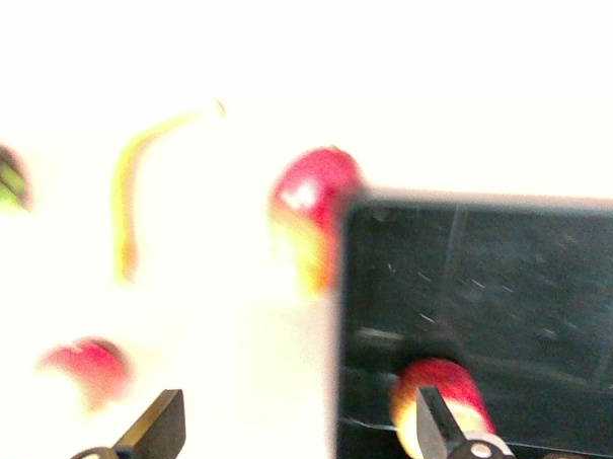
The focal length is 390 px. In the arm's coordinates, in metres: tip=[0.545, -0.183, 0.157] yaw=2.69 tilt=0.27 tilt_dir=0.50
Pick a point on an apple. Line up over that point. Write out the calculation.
Apple: pixel (311, 193)
Where the gripper would land: (346, 263)
Error right in the picture ≈ -0.017 m
Error up in the picture ≈ 0.066 m
Picture right, in the arm's axes = (cos(yaw), sin(yaw)) = (cos(2.69), sin(2.69)) = (-0.900, 0.436)
Picture up, in the arm's axes = (-sin(yaw), cos(yaw)) = (-0.436, -0.900)
Move = error right × picture right + error up × picture up = -0.017 × (-0.900, 0.436) + 0.066 × (-0.436, -0.900) = (-0.013, -0.067) m
Goal = tip + move = (0.545, -0.183) + (-0.013, -0.067) = (0.532, -0.250) m
Length of the move = √((-0.013)² + (-0.067)²) = 0.068 m
Lined up to begin with (within 0.02 m)? 0.068 ≥ 0.02, so no
